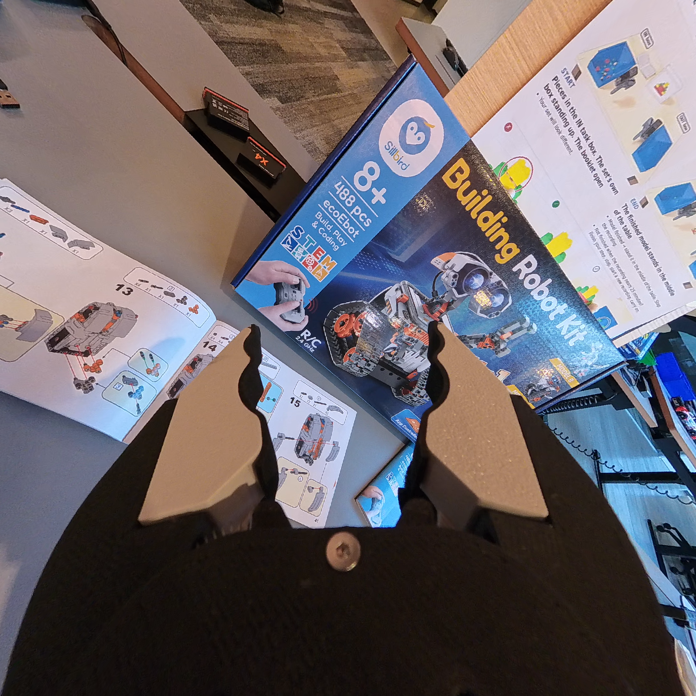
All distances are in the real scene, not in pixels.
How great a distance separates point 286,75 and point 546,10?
2.298 metres

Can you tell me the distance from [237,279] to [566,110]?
324mm

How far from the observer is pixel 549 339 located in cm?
27.5

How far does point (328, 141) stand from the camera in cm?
191.4

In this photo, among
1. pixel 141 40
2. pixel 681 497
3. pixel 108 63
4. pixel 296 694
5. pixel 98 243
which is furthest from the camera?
pixel 681 497

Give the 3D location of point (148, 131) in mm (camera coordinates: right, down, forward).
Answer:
(-212, -230, 309)

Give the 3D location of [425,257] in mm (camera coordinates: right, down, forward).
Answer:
(66, -77, 249)

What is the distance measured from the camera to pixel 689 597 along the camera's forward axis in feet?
10.060

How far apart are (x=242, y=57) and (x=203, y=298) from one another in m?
2.161

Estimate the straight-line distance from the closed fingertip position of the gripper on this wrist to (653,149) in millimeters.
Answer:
327

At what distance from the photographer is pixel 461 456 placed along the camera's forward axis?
0.231ft

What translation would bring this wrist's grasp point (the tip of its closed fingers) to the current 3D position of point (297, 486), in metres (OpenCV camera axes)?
(-0.045, 0.142, 0.120)

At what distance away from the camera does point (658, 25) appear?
0.218m

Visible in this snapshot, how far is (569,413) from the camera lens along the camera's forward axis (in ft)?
9.492

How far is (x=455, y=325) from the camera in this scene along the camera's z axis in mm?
276

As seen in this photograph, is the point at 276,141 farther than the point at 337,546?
Yes

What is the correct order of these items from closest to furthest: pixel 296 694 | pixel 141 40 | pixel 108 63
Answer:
1. pixel 296 694
2. pixel 108 63
3. pixel 141 40

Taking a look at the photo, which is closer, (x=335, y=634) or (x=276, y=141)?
(x=335, y=634)

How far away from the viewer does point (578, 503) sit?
6.1 centimetres

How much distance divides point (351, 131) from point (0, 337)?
0.892ft

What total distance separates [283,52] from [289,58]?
5.2 centimetres

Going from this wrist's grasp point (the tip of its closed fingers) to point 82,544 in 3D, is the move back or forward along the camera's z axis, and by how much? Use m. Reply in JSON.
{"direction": "back", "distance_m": 0.098}

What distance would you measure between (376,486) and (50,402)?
0.284 meters

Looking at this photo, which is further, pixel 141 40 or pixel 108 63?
pixel 141 40

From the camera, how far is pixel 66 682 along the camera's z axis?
38 millimetres

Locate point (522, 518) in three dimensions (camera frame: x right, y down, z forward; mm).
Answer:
(35, 34, 59)

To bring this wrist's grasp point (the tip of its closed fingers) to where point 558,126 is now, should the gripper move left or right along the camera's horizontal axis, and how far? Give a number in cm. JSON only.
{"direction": "right", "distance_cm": 18.7}
